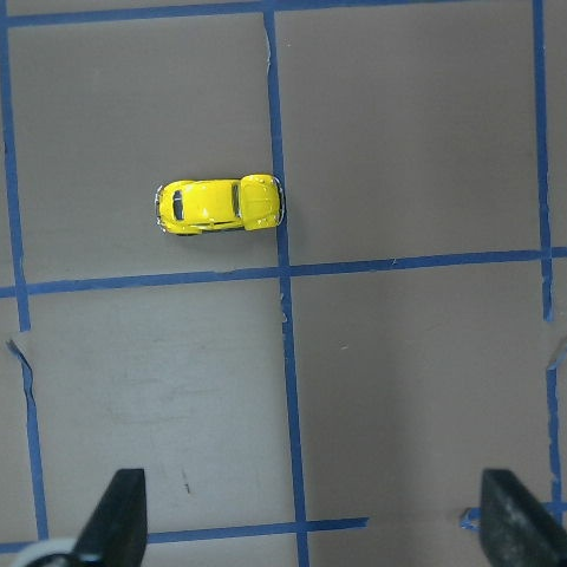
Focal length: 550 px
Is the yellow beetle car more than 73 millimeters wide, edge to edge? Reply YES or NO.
NO
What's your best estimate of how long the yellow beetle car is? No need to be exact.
112 millimeters
